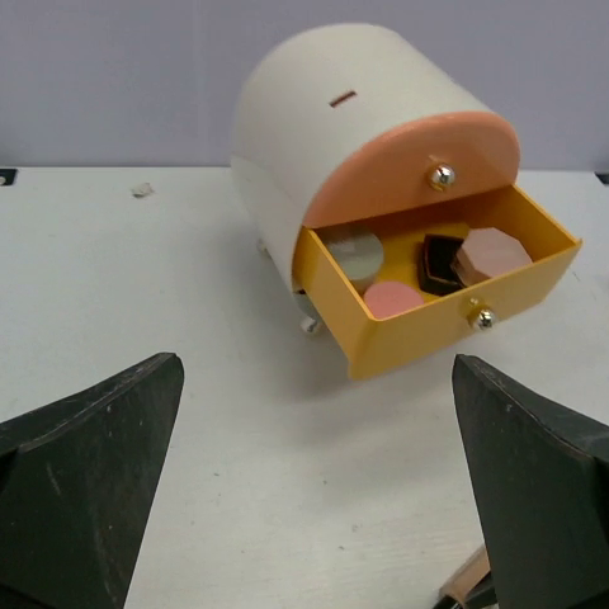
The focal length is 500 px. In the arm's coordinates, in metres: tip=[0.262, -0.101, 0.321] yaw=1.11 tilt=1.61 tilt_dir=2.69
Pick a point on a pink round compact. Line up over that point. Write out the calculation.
Pink round compact: pixel (393, 298)
Going straight down, the gripper lands at: (258, 596)
Offset right in the picture ≈ 0.088 m
Offset up in the picture ≈ 0.205 m
Picture right, in the arm's axes = (cos(yaw), sin(yaw)) = (cos(1.11), sin(1.11)) = (0.445, 0.896)
Picture up, in the arm's axes = (-sin(yaw), cos(yaw)) = (-0.896, 0.445)
Move = offset right * picture right + offset up * picture up = 0.088 * (0.445, 0.896) + 0.205 * (-0.896, 0.445) = (-0.145, 0.170) m
Target = tip + move = (0.262, -0.101) + (-0.145, 0.170) = (0.117, 0.069) m
Length of the move = sqrt((-0.145)^2 + 0.170^2) = 0.223 m
Lined up to begin with (within 0.02 m)? 0.223 >= 0.02, so no
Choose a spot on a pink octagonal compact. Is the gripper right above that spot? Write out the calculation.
Pink octagonal compact: pixel (491, 254)
Going straight down, the gripper lands at: (258, 596)
Offset right in the picture ≈ 0.170 m
Offset up in the picture ≈ 0.242 m
Picture right, in the arm's axes = (cos(yaw), sin(yaw)) = (cos(1.11), sin(1.11)) = (0.445, 0.896)
Picture up, in the arm's axes = (-sin(yaw), cos(yaw)) = (-0.896, 0.445)
Move = offset right * picture right + offset up * picture up = 0.170 * (0.445, 0.896) + 0.242 * (-0.896, 0.445) = (-0.141, 0.260) m
Target = tip + move = (0.262, -0.101) + (-0.141, 0.260) = (0.121, 0.159) m
Length of the move = sqrt((-0.141)^2 + 0.260^2) = 0.296 m
Lined up (within 0.02 m)? 0.296 >= 0.02, so no
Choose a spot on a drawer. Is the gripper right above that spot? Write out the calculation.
Drawer: pixel (414, 334)
Going straight down, the gripper lands at: (258, 596)
Offset right in the picture ≈ 0.094 m
Offset up in the picture ≈ 0.152 m
Picture right, in the arm's axes = (cos(yaw), sin(yaw)) = (cos(1.11), sin(1.11)) = (0.445, 0.896)
Picture up, in the arm's axes = (-sin(yaw), cos(yaw)) = (-0.896, 0.445)
Move = offset right * picture right + offset up * picture up = 0.094 * (0.445, 0.896) + 0.152 * (-0.896, 0.445) = (-0.094, 0.152) m
Target = tip + move = (0.262, -0.101) + (-0.094, 0.152) = (0.168, 0.051) m
Length of the move = sqrt((-0.094)^2 + 0.152^2) = 0.179 m
Lined up (within 0.02 m)? 0.179 >= 0.02, so no
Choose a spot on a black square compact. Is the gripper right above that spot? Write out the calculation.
Black square compact: pixel (443, 260)
Going straight down, the gripper lands at: (258, 596)
Offset right in the picture ≈ 0.138 m
Offset up in the picture ≈ 0.257 m
Picture right, in the arm's axes = (cos(yaw), sin(yaw)) = (cos(1.11), sin(1.11)) = (0.445, 0.896)
Picture up, in the arm's axes = (-sin(yaw), cos(yaw)) = (-0.896, 0.445)
Move = offset right * picture right + offset up * picture up = 0.138 * (0.445, 0.896) + 0.257 * (-0.896, 0.445) = (-0.169, 0.238) m
Target = tip + move = (0.262, -0.101) + (-0.169, 0.238) = (0.093, 0.137) m
Length of the move = sqrt((-0.169)^2 + 0.238^2) = 0.292 m
Lined up (within 0.02 m)? 0.292 >= 0.02, so no
